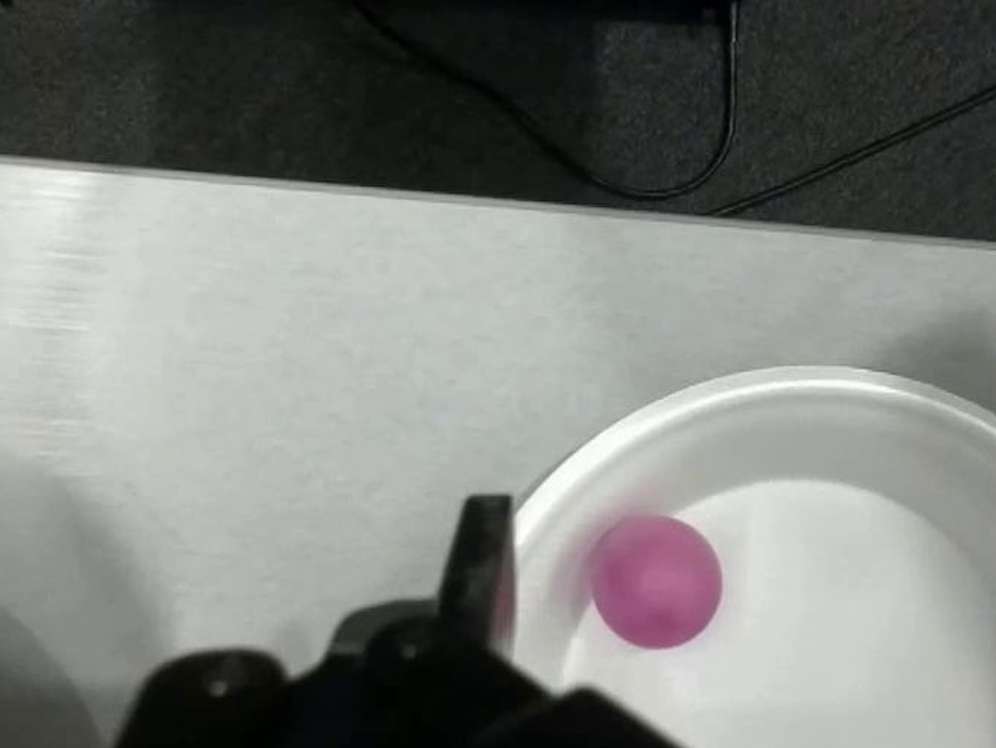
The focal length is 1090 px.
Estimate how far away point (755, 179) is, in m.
1.09
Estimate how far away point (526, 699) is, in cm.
10.0
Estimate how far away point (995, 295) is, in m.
0.35
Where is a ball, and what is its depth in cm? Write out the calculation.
Pixel: (657, 581)
Edges: (605, 531), (702, 629)
Size in pixels = sqrt((702 - 605)^2 + (629 - 531)^2) = 138 px
Physical size: about 4.1 cm
Depth = focal length * physical size / size in pixels = 1090 * 4.1 / 138 = 32.4 cm
